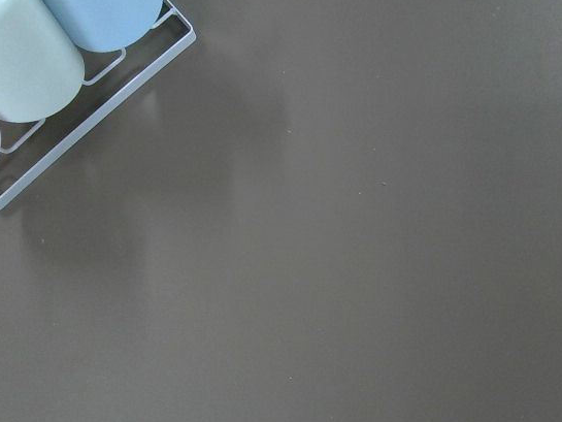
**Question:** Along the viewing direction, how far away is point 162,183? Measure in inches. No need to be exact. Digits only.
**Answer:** 16

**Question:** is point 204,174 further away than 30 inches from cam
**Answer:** No

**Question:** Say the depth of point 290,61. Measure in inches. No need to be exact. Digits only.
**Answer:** 16

